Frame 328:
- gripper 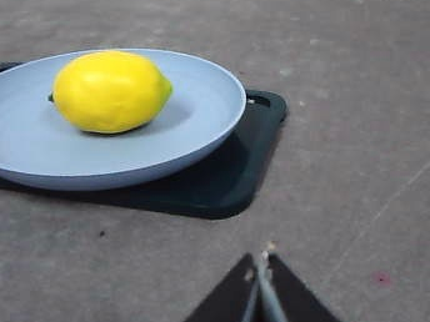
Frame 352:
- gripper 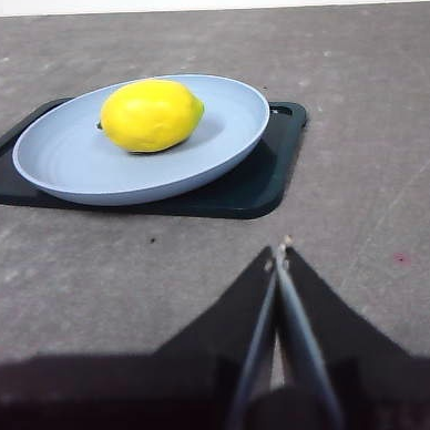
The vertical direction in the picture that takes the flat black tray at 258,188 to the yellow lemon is up.
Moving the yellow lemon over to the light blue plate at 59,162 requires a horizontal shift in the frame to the left.
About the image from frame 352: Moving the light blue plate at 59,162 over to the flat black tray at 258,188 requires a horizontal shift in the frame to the right.
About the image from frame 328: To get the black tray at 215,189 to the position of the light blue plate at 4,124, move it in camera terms 0.158 m to the left, 0.045 m up and 0.052 m forward.
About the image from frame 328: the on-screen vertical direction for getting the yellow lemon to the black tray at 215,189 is down
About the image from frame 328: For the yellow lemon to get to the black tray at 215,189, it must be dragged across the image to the right.
